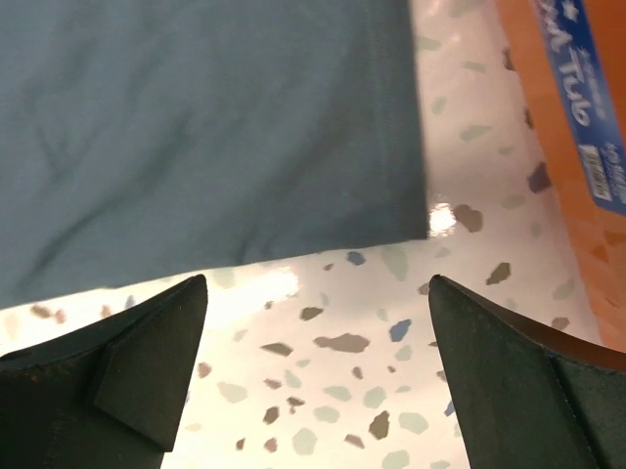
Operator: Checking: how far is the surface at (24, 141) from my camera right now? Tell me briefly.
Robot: It's about 21.2 centimetres away.
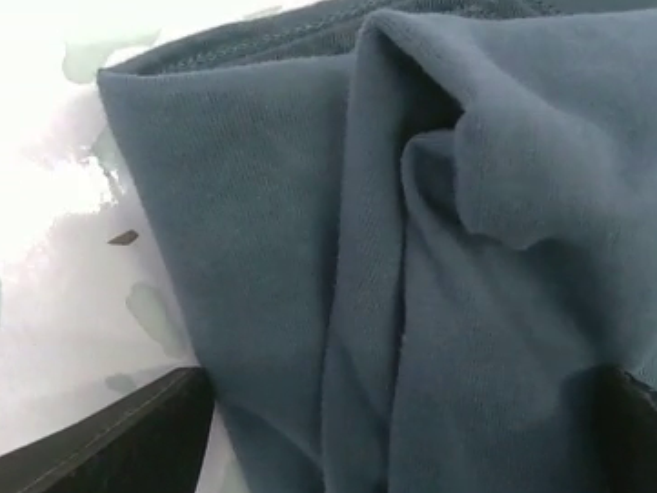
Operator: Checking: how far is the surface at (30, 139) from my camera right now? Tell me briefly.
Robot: It's about 14.7 centimetres away.
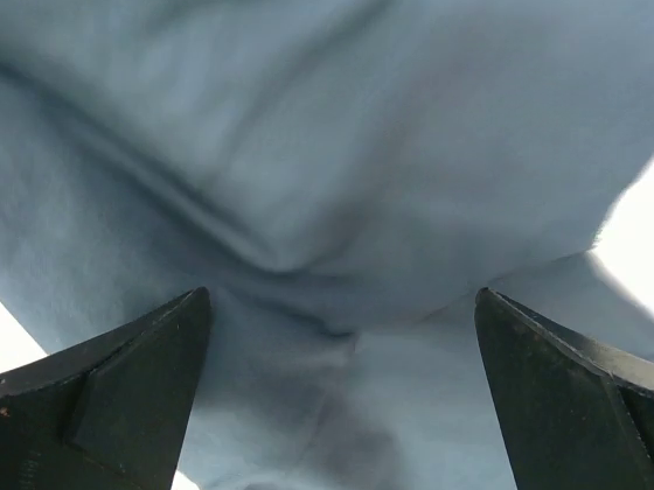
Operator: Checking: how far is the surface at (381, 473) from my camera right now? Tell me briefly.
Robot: It's about 18.8 centimetres away.
